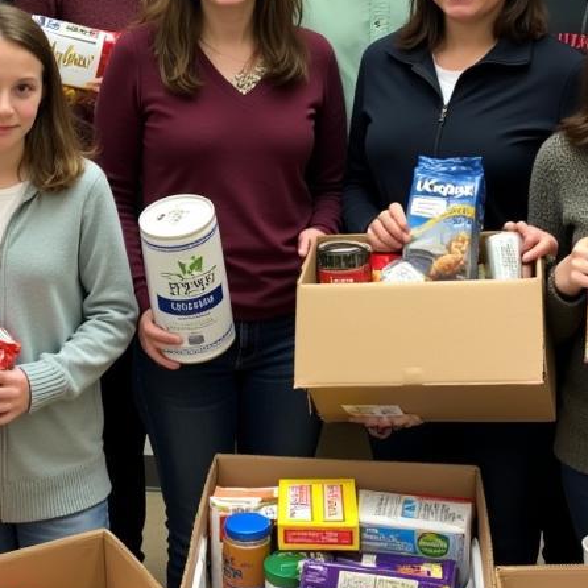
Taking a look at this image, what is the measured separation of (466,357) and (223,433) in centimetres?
67

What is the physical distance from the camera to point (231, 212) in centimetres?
194

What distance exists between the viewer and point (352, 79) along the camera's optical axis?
88.8 inches

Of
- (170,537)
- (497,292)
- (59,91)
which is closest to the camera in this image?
(497,292)

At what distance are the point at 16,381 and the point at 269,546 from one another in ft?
1.34

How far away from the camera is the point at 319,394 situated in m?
1.53

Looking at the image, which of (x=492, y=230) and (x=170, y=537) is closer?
(x=492, y=230)

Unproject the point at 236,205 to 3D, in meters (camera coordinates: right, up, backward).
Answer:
(-0.10, 0.15, -1.93)

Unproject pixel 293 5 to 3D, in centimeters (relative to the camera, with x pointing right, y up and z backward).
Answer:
(0, 52, -199)

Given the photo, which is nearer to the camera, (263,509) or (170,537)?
(263,509)

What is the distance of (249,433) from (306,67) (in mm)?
656

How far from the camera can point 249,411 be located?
79.9 inches

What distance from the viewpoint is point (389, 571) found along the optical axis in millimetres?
1462

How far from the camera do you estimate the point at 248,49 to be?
1.98m

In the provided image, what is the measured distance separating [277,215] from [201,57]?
31cm

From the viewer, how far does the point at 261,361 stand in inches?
78.3

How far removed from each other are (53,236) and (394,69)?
0.66 metres

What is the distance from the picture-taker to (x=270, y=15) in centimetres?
197

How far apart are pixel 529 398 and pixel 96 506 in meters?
0.69

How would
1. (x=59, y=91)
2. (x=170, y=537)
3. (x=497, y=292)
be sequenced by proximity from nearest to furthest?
1. (x=497, y=292)
2. (x=59, y=91)
3. (x=170, y=537)

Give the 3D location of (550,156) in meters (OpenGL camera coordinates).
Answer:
(0.38, 0.21, -1.69)

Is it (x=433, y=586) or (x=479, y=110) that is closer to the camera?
(x=433, y=586)

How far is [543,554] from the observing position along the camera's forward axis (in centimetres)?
245
